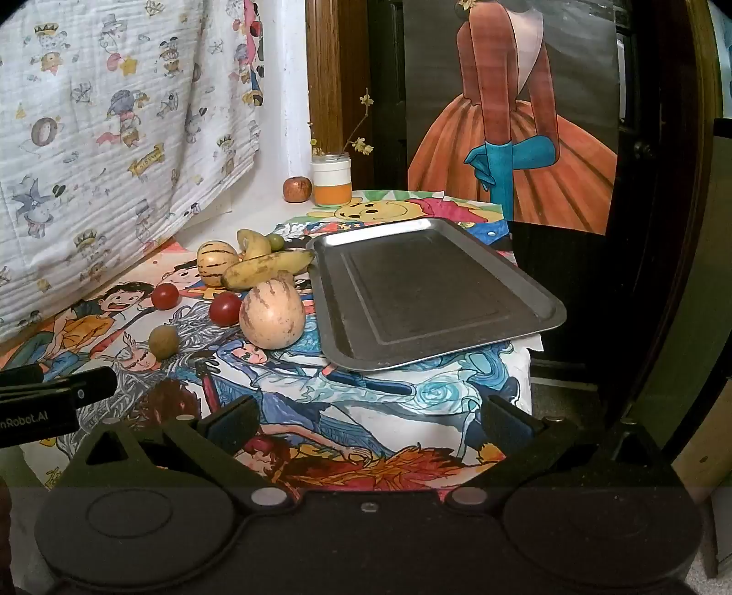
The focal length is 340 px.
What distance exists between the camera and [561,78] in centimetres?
62.3

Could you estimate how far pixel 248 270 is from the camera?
345 mm

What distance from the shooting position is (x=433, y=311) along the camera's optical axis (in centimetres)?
29.7

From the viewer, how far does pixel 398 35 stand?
2.259 ft

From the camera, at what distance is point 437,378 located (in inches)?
8.85

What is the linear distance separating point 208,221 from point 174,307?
292 millimetres

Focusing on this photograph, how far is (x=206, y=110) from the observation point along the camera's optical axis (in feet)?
1.498

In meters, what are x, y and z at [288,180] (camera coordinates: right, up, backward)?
(-0.180, 0.300, -0.704)

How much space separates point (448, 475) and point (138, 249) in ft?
1.539

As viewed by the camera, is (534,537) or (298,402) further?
(298,402)

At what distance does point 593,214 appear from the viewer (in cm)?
78.3

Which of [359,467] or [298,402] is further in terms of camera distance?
[298,402]

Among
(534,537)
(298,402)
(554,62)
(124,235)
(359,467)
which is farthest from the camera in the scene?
(554,62)

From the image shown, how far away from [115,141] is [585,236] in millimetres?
1078

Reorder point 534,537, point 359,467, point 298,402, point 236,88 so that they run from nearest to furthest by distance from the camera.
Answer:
point 534,537, point 359,467, point 298,402, point 236,88

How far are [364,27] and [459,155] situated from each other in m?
0.450

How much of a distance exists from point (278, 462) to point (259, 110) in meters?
0.695

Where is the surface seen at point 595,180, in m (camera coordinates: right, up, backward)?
(0.618, 0.370, -0.733)

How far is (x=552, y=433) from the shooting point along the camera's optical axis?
0.075 metres

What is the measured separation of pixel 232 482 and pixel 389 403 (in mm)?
160

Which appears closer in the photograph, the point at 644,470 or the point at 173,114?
the point at 644,470

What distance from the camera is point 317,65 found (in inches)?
23.96

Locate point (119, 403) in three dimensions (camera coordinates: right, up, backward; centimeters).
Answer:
(-18.2, -6.4, -19.4)
